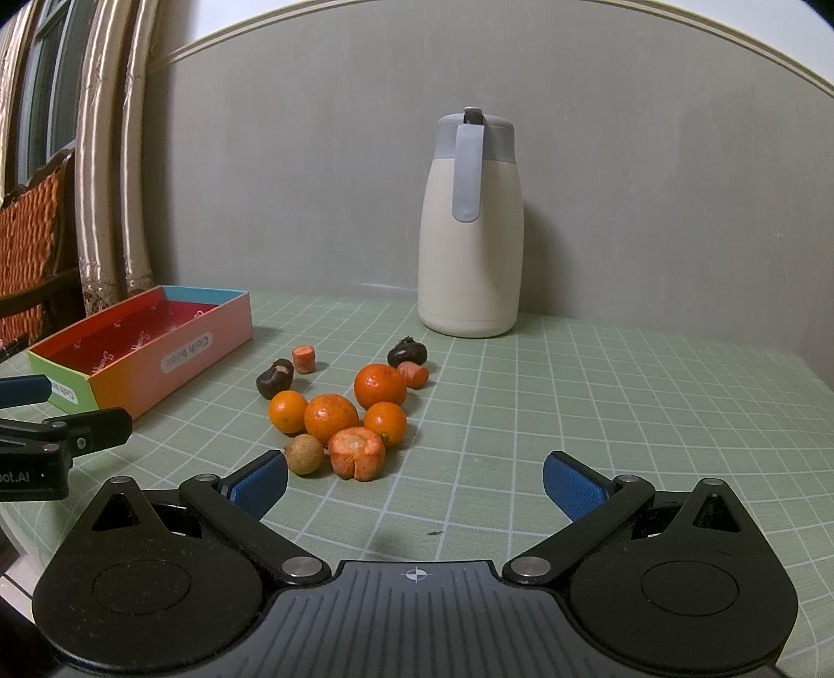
For a 1.5 cm opening, is the carrot stub seen at 357,452 narrow enough? Reply YES or NO. NO.
Locate the brown longan with one point. 304,454
